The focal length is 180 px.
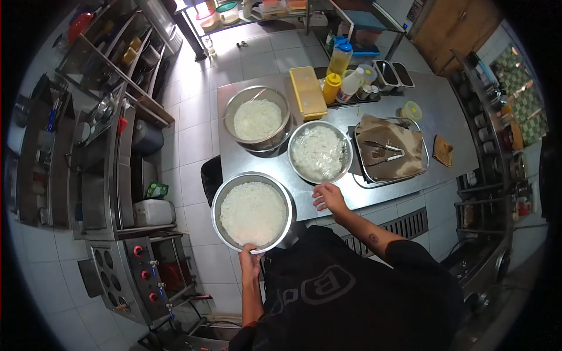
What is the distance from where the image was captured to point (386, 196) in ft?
2.315

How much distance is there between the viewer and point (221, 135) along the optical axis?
2.442 ft

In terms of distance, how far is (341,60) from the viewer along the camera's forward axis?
0.623 metres

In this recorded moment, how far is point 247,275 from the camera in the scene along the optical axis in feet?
1.610

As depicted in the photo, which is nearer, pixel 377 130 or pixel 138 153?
pixel 377 130

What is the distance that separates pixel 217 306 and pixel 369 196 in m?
1.733

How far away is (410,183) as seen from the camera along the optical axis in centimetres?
67.0

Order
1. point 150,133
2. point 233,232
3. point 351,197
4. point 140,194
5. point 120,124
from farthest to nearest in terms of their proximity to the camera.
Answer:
point 150,133 > point 140,194 > point 120,124 > point 351,197 > point 233,232

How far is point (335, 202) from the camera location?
47.5cm

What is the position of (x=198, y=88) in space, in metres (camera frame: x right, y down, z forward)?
(-0.930, -1.007, 1.725)

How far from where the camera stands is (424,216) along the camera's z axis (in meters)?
1.381

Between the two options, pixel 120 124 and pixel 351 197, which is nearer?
pixel 351 197

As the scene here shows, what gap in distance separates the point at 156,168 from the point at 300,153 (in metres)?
1.694

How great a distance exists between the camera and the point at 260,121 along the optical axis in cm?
64.6

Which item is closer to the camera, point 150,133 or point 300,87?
point 300,87

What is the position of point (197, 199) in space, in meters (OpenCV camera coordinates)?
(-0.779, 0.220, 1.558)

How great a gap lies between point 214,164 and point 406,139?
3.473 ft

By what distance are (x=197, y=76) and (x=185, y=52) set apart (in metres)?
0.791

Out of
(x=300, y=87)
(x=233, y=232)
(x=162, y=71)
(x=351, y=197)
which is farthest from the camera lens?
(x=162, y=71)

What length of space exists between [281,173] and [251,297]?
0.476 metres

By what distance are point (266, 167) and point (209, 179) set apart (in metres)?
0.524

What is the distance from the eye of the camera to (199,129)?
5.492 feet

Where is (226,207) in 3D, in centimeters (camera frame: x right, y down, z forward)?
(-19.7, 11.5, 63.9)
